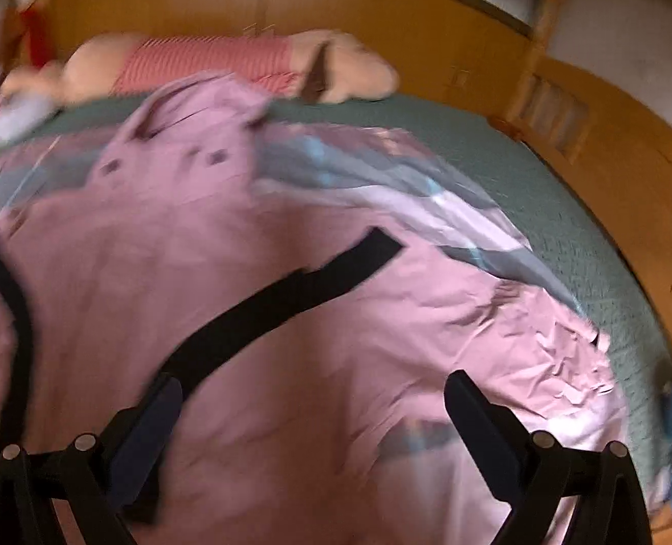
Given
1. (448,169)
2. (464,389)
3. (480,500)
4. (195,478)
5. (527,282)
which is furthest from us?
(448,169)

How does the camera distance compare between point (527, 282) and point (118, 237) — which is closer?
point (118, 237)

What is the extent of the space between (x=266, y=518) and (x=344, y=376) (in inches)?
5.00

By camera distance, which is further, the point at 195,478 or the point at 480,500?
the point at 480,500

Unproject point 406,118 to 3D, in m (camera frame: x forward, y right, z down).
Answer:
(0.798, 0.203, -0.433)

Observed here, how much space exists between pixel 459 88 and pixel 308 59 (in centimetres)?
68.7

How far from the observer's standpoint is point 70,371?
19.5 cm

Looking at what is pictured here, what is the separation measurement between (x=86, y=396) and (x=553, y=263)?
0.690m

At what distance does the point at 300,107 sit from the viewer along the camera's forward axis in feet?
2.327

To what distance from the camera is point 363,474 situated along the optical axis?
0.667ft

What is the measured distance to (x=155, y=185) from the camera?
1.108 ft

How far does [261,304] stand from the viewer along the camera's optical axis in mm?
281

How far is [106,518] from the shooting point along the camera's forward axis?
0.115 ft

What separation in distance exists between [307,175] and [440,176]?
0.834 feet

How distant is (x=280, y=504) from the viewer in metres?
0.168

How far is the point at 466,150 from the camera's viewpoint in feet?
2.431

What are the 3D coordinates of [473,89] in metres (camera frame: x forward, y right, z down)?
(1.054, 0.577, -0.757)

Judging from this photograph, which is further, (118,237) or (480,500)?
(118,237)

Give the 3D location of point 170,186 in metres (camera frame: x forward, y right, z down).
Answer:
(0.342, -0.204, -0.110)

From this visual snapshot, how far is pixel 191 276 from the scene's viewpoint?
0.955ft

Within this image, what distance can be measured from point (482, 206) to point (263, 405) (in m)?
0.491

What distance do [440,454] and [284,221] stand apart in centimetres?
29.7

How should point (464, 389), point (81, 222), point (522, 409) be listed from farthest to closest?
point (81, 222) > point (522, 409) > point (464, 389)
